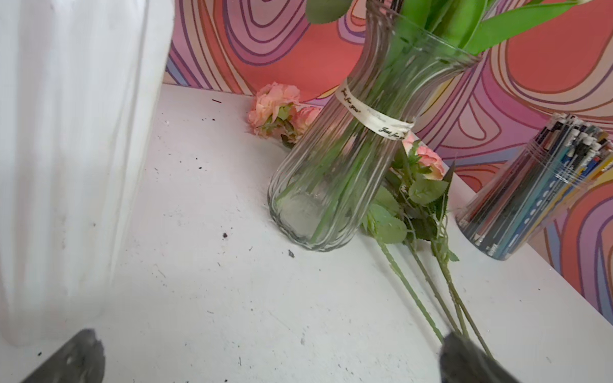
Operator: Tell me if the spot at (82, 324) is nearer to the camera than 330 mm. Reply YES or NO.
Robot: YES
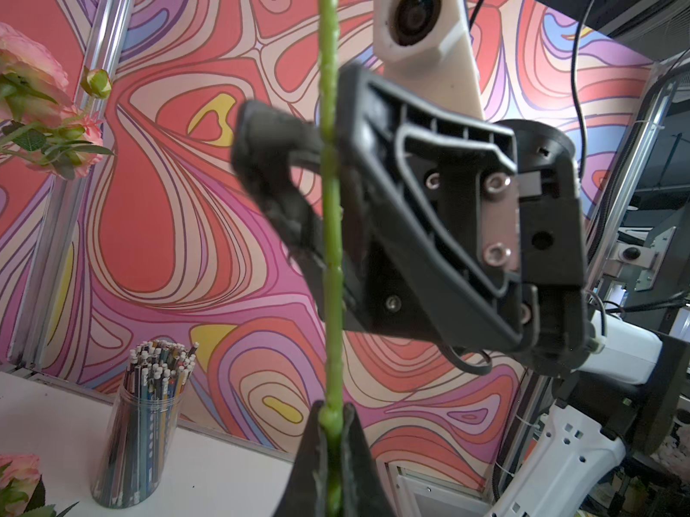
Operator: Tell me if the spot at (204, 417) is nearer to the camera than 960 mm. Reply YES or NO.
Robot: YES
